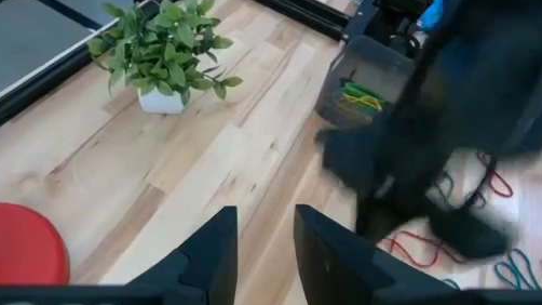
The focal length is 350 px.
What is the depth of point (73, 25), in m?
1.850
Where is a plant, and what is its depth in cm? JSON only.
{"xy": [157, 47], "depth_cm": 38.2}
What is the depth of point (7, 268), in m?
0.320
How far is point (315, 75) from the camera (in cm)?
62.0
